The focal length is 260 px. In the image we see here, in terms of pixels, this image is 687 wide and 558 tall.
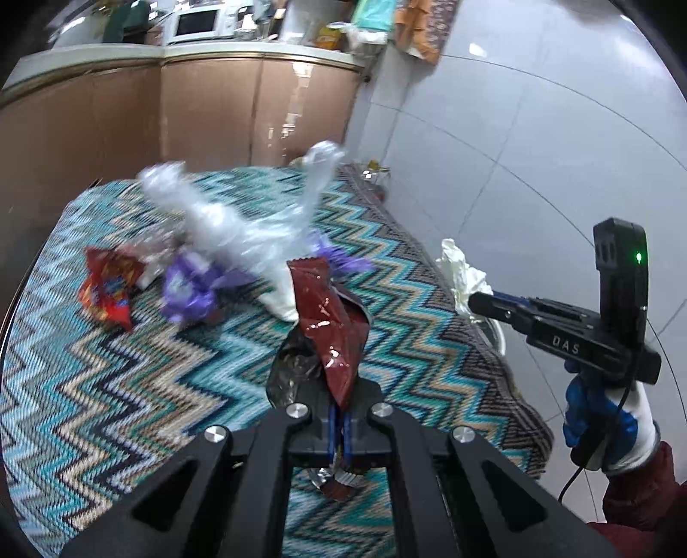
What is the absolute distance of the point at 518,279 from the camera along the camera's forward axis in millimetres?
553

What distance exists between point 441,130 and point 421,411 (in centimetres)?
88.7

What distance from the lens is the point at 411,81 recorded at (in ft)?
2.678

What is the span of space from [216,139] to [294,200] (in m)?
0.941

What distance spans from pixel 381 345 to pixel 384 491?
13.8 centimetres

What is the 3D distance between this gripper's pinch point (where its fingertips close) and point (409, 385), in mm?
128

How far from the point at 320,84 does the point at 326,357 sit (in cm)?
125.9

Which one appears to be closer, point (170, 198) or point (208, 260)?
point (170, 198)

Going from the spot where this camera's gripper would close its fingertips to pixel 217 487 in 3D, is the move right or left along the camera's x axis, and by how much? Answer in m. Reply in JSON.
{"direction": "left", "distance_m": 0.032}

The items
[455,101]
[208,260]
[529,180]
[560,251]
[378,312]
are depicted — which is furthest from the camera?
[455,101]

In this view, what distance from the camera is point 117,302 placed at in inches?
7.39

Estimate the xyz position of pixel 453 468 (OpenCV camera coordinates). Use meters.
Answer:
(0.032, 0.051, 0.057)

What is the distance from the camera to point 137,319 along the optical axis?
0.200m

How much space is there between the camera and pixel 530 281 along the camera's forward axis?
20.46 inches

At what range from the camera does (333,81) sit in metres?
0.923

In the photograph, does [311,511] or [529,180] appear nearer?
[311,511]

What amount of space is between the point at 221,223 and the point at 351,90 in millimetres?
1177

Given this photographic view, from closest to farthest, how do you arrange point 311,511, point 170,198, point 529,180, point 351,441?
point 351,441 → point 311,511 → point 170,198 → point 529,180

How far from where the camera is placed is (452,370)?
24.6 cm

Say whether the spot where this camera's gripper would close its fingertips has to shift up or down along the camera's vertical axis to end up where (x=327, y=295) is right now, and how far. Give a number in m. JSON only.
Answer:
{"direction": "up", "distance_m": 0.032}

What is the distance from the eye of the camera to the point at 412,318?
0.284 meters

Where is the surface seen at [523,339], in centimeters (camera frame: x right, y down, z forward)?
(46.6, 12.9, 54.3)

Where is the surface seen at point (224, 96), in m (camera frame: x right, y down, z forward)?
(-0.502, -0.838, 0.840)

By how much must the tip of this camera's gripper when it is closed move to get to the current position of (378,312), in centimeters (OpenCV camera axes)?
(4.1, -0.9, 14.9)

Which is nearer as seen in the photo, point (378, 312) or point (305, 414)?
point (305, 414)

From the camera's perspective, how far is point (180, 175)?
6.65 inches

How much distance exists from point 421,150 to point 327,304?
973 mm
